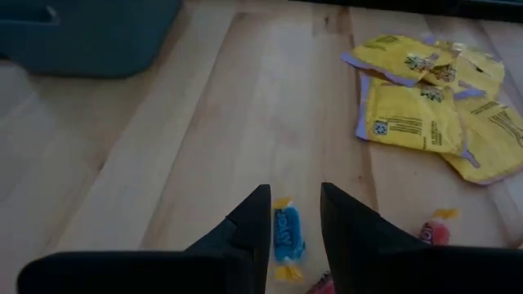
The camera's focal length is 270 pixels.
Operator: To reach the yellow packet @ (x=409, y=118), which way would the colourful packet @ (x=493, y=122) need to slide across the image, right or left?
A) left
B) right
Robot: A
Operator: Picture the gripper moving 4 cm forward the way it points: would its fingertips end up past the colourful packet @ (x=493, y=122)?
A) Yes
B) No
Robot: B
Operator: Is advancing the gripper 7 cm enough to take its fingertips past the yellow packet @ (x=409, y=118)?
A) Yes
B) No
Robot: B
